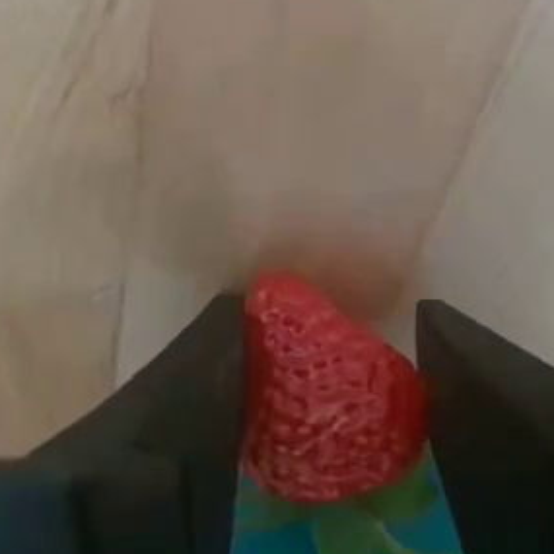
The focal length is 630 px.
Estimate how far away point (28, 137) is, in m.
0.092
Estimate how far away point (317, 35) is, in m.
0.087
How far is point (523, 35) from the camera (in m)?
0.089
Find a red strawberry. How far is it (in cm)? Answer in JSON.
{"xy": [339, 391], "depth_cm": 9.1}
